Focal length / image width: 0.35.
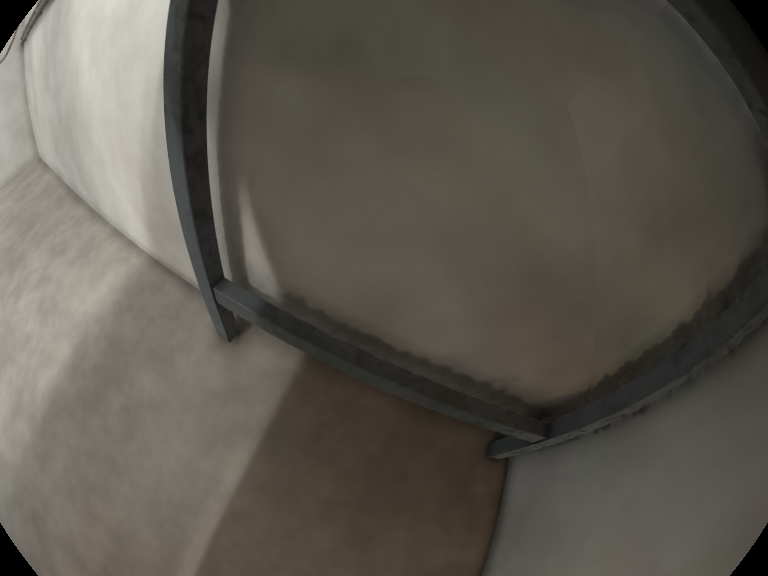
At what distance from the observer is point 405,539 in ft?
1.17

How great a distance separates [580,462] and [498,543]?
0.25 m

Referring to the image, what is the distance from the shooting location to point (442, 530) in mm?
379

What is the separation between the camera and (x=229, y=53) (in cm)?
17.7

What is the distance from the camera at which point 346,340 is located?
46.3 centimetres

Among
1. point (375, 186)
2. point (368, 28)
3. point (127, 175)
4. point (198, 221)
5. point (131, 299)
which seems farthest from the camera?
point (131, 299)

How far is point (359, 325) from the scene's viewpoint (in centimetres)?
41.9

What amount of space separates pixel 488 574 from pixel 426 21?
831mm

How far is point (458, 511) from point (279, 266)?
58.4 centimetres

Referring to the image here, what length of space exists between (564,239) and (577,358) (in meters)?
0.21

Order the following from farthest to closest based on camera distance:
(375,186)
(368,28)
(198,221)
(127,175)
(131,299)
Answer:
(131,299)
(127,175)
(198,221)
(375,186)
(368,28)

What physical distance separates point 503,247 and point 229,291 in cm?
38.4

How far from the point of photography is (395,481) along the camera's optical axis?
43.2cm

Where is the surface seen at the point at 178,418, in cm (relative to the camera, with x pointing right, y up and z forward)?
(-39.2, -24.9, 37.1)

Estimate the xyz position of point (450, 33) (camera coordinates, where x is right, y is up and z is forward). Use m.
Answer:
(0.050, 0.191, 0.135)

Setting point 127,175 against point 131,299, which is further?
point 131,299

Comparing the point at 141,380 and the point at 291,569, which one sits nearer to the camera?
the point at 291,569

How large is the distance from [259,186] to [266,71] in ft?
0.46

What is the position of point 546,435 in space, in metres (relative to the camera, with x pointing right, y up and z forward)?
(0.290, -0.263, 0.373)

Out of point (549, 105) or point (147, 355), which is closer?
point (549, 105)

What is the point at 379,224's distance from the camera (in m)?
0.28

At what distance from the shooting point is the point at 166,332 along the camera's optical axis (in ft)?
1.51

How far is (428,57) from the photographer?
0.15m
